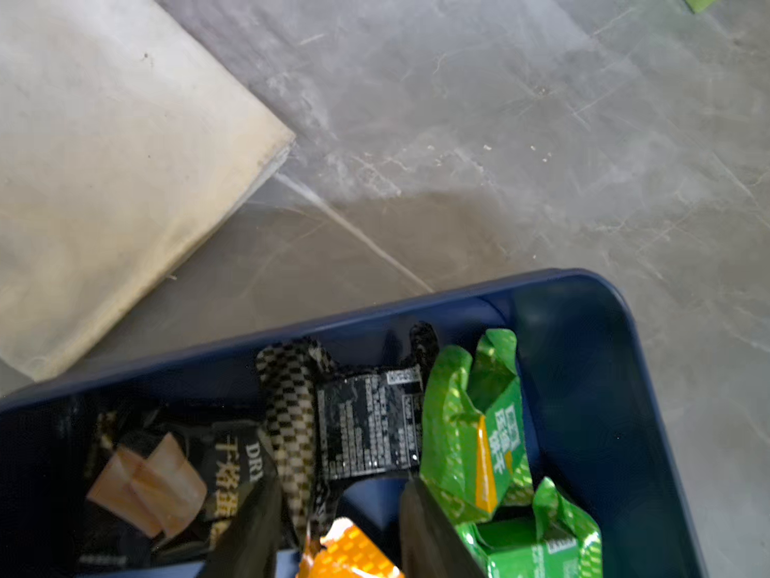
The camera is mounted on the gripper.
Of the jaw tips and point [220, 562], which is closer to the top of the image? the jaw tips
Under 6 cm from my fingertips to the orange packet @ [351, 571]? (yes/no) yes
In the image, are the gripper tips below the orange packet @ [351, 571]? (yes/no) no
